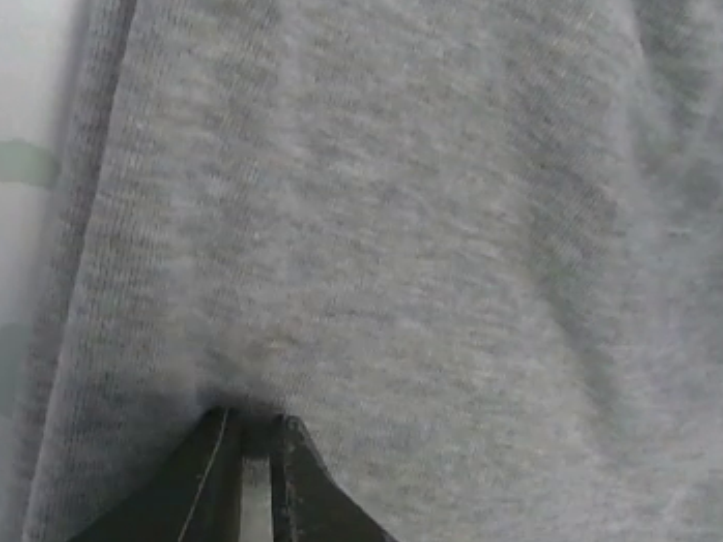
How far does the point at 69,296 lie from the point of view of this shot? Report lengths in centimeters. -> 12.6 centimeters
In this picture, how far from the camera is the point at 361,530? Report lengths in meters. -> 0.091 meters
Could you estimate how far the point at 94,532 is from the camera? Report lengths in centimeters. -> 8.7 centimeters
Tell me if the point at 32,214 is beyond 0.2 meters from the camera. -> No
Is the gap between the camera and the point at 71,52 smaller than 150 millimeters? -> Yes
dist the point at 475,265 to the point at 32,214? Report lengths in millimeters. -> 85 millimeters
